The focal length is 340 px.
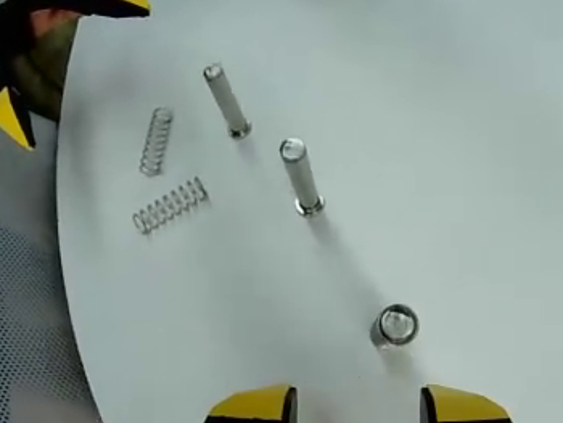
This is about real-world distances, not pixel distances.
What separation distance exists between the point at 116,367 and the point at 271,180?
152 millimetres

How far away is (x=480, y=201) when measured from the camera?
0.175 metres

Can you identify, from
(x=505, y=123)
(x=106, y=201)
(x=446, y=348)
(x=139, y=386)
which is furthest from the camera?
(x=106, y=201)

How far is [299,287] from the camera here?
17.6 cm

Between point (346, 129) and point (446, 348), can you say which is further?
point (346, 129)

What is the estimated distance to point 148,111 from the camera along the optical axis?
0.262m

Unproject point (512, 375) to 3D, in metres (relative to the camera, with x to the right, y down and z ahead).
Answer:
(0.116, 0.085, 0.131)

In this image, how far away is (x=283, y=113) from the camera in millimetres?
229

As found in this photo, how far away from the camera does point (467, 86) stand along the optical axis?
213 mm

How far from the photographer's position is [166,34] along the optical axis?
31.5 centimetres

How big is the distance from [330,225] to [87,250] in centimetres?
17.4

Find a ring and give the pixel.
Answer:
(398, 325)

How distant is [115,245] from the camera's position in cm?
21.4

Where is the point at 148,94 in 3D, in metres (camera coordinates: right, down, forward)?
(-0.120, -0.103, 0.273)

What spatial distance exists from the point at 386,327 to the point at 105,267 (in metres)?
0.183

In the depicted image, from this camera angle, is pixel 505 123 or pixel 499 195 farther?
pixel 505 123

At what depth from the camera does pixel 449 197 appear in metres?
0.180

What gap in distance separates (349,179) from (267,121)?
7.3 centimetres
